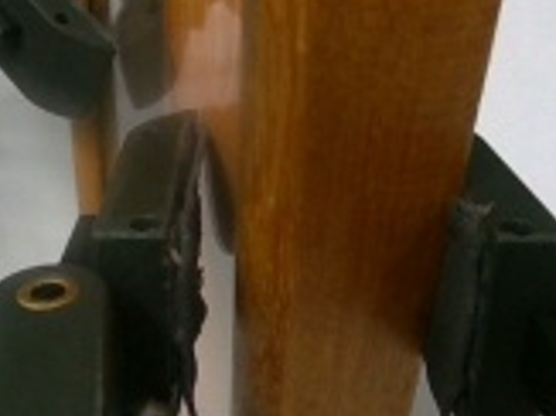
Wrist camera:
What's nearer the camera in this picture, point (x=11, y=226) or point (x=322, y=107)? point (x=322, y=107)
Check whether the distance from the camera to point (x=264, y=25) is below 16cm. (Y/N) Y.
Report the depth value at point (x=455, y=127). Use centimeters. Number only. 7.6
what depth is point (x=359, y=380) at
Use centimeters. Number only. 8.9
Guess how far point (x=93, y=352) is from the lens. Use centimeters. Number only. 6.2
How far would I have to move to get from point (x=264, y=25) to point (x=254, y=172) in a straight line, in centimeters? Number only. 1.6
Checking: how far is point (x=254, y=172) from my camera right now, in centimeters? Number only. 7.6
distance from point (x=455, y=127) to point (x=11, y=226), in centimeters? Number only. 24.0
